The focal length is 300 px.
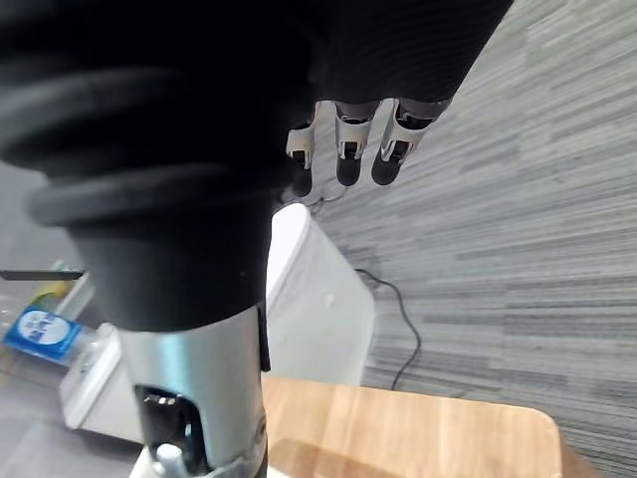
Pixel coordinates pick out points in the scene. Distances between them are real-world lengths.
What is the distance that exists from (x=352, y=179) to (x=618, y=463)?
0.66 metres

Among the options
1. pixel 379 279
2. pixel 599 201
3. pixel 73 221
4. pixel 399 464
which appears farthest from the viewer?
pixel 379 279

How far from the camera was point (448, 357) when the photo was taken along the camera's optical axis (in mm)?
729

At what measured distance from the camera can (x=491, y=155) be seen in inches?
39.69

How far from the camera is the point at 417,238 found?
101.3 centimetres

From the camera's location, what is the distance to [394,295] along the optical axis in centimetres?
93.4

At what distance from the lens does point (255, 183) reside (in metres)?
0.06

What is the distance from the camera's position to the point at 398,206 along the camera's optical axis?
119.1 centimetres

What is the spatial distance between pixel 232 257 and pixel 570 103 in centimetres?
125.3

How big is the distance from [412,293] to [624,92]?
0.80m

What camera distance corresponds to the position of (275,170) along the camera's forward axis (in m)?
0.07

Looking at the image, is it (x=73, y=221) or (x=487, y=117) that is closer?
(x=73, y=221)

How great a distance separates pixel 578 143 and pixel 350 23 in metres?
1.07

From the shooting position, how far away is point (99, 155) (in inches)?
2.43

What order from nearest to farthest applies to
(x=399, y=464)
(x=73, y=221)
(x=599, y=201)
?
1. (x=73, y=221)
2. (x=399, y=464)
3. (x=599, y=201)

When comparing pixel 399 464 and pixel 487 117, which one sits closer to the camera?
pixel 399 464

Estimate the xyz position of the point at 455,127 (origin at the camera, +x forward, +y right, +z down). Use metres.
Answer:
(1.238, 0.595, -0.507)

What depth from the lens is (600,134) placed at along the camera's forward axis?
78.4 cm

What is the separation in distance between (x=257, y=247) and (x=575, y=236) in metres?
0.88

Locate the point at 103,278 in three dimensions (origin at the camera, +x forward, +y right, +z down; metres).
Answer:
(0.073, -0.051, 0.007)

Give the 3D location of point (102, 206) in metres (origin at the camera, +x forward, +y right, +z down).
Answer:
(0.064, -0.045, -0.009)

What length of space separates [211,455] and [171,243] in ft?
0.21

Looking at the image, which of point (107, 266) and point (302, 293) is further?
point (302, 293)
